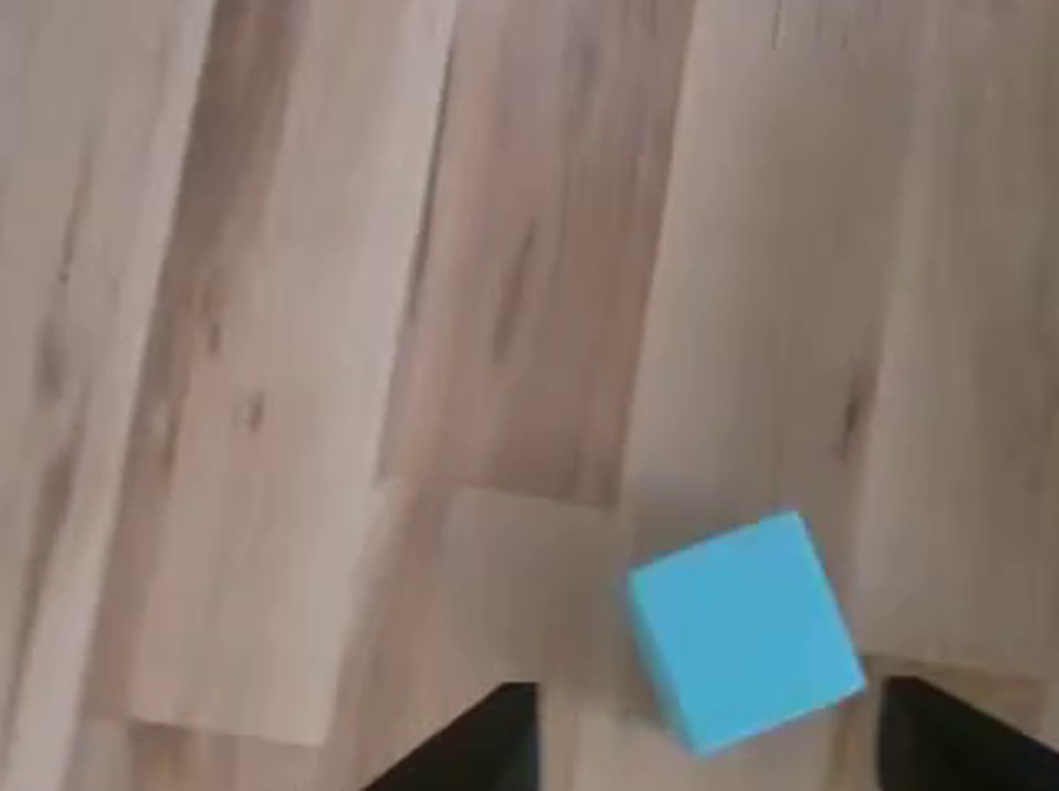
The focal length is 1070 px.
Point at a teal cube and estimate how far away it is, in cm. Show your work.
Position in the image: (747, 631)
Opposite edges: (644, 670), (835, 597)
Apparent size = sqrt((835 - 644)**2 + (670 - 597)**2) = 204 px
Real size ~ 3.2 cm
Depth = focal length * real size / apparent size = 1070 * 3.2 / 204 = 16.8 cm
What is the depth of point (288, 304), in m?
0.193
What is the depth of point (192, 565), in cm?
18.8
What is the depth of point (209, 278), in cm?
19.2
